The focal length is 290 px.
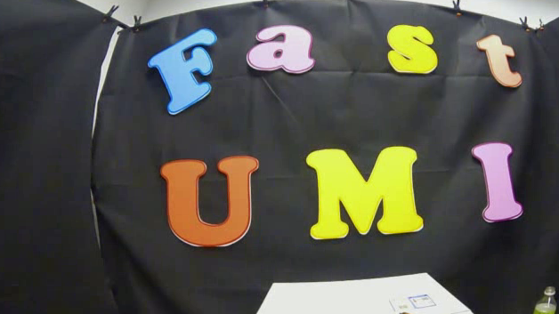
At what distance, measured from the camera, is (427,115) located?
0.794 metres

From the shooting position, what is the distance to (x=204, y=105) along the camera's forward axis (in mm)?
862

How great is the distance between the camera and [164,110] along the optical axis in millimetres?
869

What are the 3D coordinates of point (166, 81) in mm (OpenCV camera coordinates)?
(-390, -299, 887)

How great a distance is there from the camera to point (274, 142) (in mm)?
824

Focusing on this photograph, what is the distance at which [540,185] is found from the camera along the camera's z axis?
66.1cm

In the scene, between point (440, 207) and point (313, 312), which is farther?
point (440, 207)

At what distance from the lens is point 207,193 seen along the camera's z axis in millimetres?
798

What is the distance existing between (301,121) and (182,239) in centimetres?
52.0

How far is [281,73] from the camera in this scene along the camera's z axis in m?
0.864

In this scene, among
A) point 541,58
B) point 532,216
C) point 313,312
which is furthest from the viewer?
point 541,58

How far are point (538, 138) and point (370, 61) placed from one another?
0.671 metres

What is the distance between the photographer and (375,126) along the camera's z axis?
804 millimetres

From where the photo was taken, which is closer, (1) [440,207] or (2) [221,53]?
(1) [440,207]

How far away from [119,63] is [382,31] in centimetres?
95.1

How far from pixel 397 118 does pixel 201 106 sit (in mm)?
600

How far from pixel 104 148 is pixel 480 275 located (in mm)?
1302

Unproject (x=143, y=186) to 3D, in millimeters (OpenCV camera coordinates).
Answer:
(-422, 86, 806)

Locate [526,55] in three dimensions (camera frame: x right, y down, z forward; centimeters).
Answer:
(92.7, -52.4, 74.4)

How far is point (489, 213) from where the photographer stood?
682 mm

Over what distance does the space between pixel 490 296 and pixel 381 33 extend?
108.0cm

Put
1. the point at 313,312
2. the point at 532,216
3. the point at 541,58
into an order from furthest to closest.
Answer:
the point at 541,58 → the point at 532,216 → the point at 313,312

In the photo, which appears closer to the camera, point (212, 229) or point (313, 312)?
point (313, 312)
